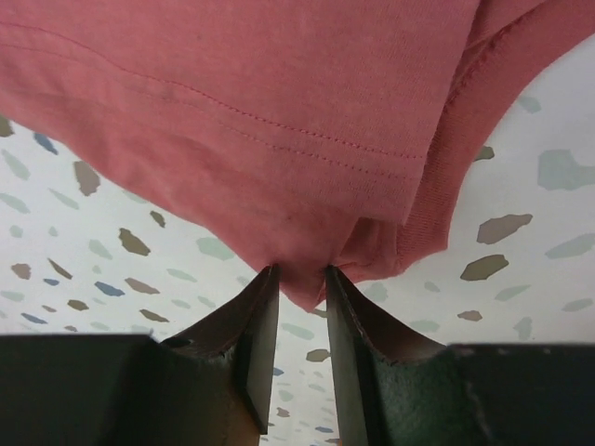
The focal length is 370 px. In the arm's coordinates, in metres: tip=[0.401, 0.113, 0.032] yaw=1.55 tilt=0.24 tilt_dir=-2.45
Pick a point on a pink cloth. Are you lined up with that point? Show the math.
Pink cloth: at (312, 130)
Going straight down, the gripper lands at: (302, 269)
Gap right in the picture ≈ 0.003 m
Gap up in the picture ≈ 0.060 m
Picture right, in the arm's axes = (cos(yaw), sin(yaw)) = (cos(1.55), sin(1.55)) = (0.021, 1.000)
Picture up, in the arm's axes = (-sin(yaw), cos(yaw)) = (-1.000, 0.021)
Move = gap right × picture right + gap up × picture up = 0.003 × (0.021, 1.000) + 0.060 × (-1.000, 0.021) = (-0.060, 0.004) m
Goal = tip + move = (0.401, 0.113) + (-0.060, 0.004) = (0.341, 0.117) m
Length of the move = √((-0.060)² + 0.004²) = 0.060 m
Lined up (within 0.02 m)? 0.060 ≥ 0.02, so no
